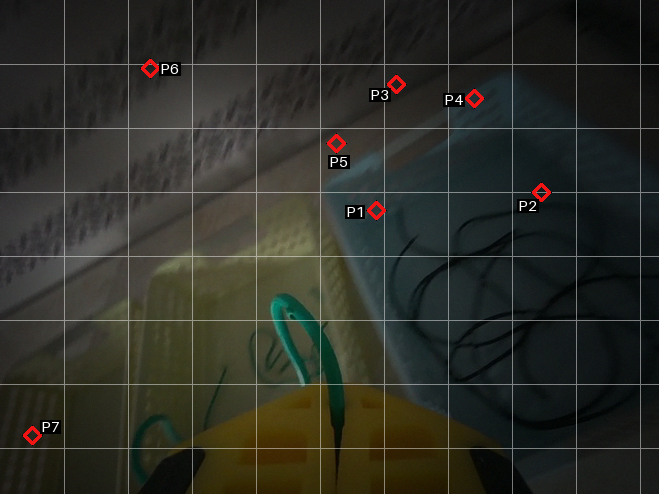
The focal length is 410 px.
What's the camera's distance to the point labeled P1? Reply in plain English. 44.0 cm or so.
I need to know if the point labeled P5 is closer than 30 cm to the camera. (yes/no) No
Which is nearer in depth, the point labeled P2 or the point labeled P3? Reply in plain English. The point labeled P2 is the nearer one.
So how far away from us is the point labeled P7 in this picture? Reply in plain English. That's 47.7 cm.
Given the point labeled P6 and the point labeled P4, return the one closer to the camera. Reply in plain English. It's the point labeled P4.
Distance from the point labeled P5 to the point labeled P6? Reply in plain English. Just about 25.0 cm.
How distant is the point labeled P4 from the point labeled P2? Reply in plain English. Close to 10.9 cm.
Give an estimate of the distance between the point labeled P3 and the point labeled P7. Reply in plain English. Just about 64.2 cm.
